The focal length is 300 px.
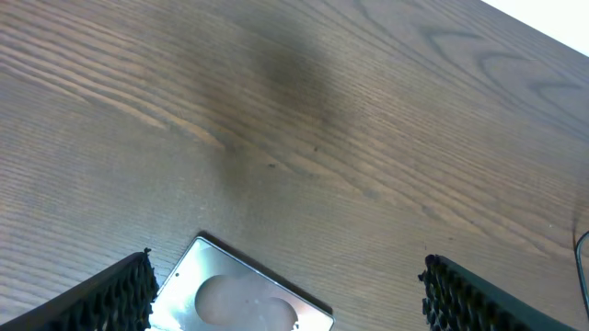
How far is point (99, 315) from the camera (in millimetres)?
69

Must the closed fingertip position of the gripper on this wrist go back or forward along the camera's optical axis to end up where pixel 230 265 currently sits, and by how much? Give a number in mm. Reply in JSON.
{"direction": "forward", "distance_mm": 191}

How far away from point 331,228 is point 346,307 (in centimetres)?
8.4

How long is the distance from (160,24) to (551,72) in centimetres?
57.3

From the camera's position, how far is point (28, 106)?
10.63 inches

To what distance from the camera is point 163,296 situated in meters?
0.27

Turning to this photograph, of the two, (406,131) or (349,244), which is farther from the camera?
(406,131)

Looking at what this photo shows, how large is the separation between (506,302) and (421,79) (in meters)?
0.38

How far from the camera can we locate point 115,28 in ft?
0.99

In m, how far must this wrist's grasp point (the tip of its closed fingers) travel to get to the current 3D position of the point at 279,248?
0.22

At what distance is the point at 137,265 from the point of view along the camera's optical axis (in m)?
0.09

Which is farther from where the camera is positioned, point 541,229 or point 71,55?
point 541,229

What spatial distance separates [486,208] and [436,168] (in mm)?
89

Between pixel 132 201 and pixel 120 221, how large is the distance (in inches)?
0.78

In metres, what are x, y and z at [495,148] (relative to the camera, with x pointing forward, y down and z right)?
(0.412, -0.025, 0.277)

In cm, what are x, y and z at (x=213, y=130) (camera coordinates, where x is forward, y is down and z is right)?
(31.2, -3.8, -8.6)

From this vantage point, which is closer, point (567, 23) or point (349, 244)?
point (349, 244)

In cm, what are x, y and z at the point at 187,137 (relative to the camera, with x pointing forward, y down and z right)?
(30.3, -2.9, -11.1)

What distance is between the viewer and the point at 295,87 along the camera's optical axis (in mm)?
346

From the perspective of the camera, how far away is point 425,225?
14.17 inches

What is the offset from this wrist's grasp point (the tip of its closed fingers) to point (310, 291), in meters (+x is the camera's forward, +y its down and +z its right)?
(0.214, 0.096, 0.016)

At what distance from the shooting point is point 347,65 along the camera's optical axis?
37.0 centimetres

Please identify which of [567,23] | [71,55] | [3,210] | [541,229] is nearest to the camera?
[3,210]

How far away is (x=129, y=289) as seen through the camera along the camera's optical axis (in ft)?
0.26

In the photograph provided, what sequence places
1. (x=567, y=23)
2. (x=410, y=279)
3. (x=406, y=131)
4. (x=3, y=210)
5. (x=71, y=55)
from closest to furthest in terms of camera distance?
1. (x=3, y=210)
2. (x=71, y=55)
3. (x=410, y=279)
4. (x=406, y=131)
5. (x=567, y=23)

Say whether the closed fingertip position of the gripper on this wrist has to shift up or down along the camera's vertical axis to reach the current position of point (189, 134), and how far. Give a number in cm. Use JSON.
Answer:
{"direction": "up", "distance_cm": 6.6}

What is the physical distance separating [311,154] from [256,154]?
0.06 metres
